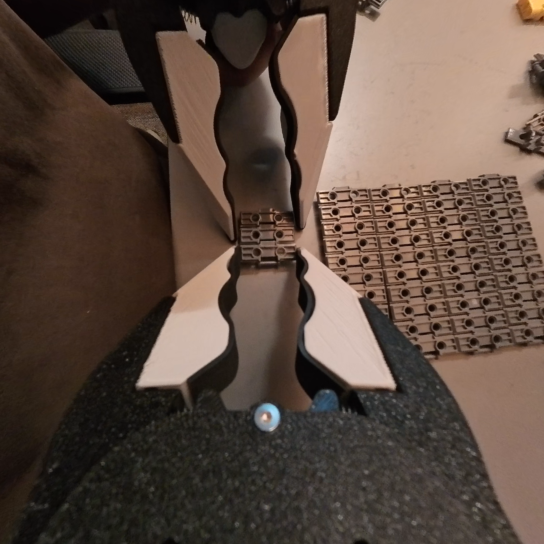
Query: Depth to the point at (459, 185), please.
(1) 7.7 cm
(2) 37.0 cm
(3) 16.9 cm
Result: 3
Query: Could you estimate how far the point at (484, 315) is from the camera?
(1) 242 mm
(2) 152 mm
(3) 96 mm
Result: 2
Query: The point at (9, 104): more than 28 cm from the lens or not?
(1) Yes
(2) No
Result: 2
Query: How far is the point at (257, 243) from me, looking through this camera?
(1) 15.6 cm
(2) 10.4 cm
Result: 1
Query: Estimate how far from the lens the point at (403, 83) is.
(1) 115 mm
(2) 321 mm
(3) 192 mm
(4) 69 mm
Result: 3
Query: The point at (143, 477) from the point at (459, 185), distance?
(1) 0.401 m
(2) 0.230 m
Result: 2
